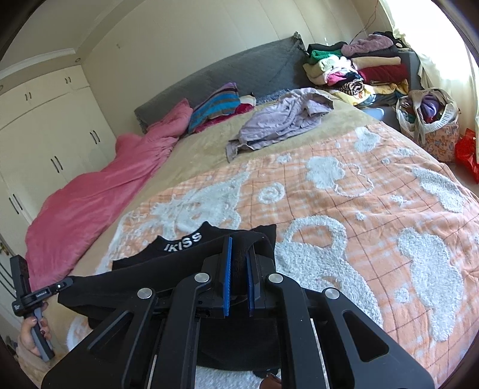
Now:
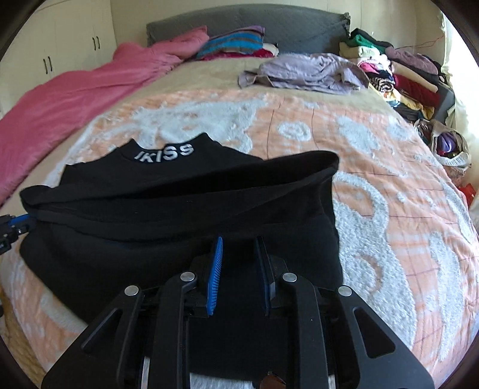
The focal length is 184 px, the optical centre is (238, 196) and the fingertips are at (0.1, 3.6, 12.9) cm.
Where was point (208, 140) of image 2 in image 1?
[209, 226]
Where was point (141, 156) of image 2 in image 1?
[168, 247]
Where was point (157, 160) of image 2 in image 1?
[180, 249]
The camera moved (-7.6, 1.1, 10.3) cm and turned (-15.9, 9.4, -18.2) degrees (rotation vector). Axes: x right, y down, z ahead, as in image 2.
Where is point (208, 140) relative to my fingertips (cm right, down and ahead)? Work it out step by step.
Same point in image 1: (209, 226)
Lens distortion: small
Without the rotation = (209, 226) rotated by (15.9, -9.4, 18.2) degrees = (177, 159)
Parallax in x = 177 - 208 = -31 px
Pixels from centre = 177 - 238 = -61 px
Depth = (focal length × move right - pixels from centre × move ahead) / parallax = (184 × (-7.6) - (-61) × 10.3) / (-31) = (-1398.4 - (-628.3)) / (-31) = -770.1 / (-31) = 24.8 cm
Right of the camera ≈ -4.2 cm
Down from the camera ≈ -7.8 cm
From the fingertips = (right, down, depth) - fingertips = (-4.2, -7.8, 24.8) - (0.1, 3.6, 12.9) = (-4.3, -11.4, 11.9) cm
If I closed now, would that point be between the fingertips? no
